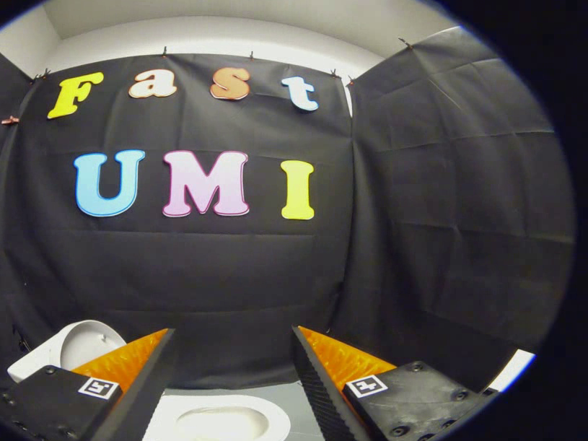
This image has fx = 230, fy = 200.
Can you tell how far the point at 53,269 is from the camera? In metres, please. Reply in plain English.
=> From the lens, the point at 53,269 is about 0.565 m away.
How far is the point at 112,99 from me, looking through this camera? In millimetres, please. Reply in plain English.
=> The z-distance from the camera to the point at 112,99 is 703 mm.
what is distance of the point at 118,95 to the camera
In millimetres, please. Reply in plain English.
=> In this image, the depth of the point at 118,95 is roughly 715 mm.
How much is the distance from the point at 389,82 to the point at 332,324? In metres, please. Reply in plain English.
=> Going straight from the point at 389,82 to the point at 332,324 covers 1.590 m.
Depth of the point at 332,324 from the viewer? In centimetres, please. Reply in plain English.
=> The camera is separated from the point at 332,324 by 122.5 cm.
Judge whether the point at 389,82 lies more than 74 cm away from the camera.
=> yep
